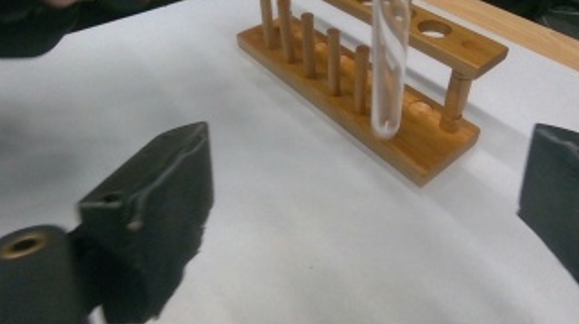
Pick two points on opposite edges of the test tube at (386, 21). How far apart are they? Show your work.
Actual size ≈ 1.3 cm
Opposite edges: (373, 21), (409, 23)
Size in the image = √((409 - 373)² + (23 - 21)²) = 36 px
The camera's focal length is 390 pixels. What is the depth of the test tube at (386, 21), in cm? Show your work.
Depth = focal length × actual size / size in the image = 390 × 1.3 / 36 = 14.1 cm
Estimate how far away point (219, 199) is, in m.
0.264
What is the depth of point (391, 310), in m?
0.209
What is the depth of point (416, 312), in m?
0.209
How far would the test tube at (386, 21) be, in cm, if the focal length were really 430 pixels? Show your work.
Depth = focal length × actual size / size in the image = 430 × 1.3 / 36 = 15.5 cm
